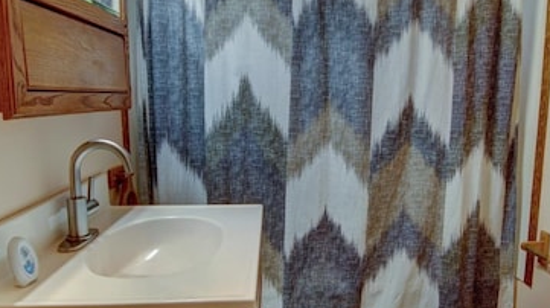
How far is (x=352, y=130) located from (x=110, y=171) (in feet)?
2.96

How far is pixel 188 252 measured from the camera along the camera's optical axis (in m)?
1.32

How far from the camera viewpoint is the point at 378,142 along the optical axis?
1679 mm

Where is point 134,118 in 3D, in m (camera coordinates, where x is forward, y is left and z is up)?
(1.73, 0.54, 0.14)

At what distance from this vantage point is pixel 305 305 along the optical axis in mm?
1775

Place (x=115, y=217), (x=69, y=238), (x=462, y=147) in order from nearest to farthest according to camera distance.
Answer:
(x=69, y=238), (x=115, y=217), (x=462, y=147)

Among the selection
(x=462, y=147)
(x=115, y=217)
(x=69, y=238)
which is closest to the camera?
(x=69, y=238)

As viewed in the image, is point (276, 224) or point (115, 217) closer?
point (115, 217)

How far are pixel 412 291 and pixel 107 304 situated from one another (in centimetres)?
134

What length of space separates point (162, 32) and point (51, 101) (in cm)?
81

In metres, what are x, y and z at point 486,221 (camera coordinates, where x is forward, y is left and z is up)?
(1.73, -0.88, -0.28)

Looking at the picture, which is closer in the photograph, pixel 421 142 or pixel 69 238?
pixel 69 238

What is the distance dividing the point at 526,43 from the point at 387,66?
0.57 m

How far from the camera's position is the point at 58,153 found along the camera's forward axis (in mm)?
1238

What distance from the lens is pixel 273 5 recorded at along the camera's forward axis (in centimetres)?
162

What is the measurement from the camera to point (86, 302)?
2.68 ft

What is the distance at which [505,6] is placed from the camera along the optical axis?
161cm

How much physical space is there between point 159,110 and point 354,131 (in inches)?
29.3

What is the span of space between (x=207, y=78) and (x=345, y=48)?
20.8 inches

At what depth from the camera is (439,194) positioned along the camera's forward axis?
1.71 metres

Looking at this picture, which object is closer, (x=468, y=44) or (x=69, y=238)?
(x=69, y=238)

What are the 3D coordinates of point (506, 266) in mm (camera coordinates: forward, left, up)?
(1743, -974, -470)

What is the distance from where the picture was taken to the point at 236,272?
0.94 meters
